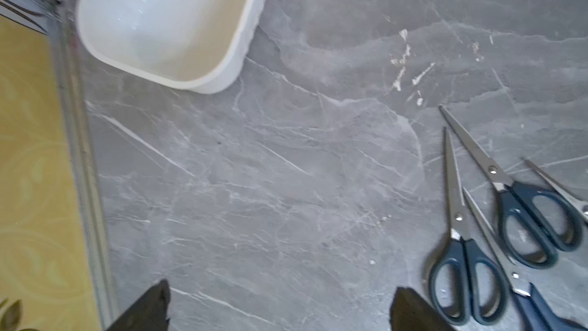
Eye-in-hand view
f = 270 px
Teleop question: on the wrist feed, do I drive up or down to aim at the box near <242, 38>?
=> Up.
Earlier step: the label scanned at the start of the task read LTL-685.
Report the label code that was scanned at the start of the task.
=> LTL-685
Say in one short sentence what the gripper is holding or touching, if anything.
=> The gripper isn't holding anything; its fingers are apart with nothing between them.
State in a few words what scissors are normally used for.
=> Cutting paper, fabric or similar materials.
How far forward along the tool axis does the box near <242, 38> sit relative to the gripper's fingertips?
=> 8.1 in.
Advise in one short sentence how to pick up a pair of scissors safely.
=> Grasp it by the handles and keep the pointed blades closed and facing away from people.
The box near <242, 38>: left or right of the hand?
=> Left.
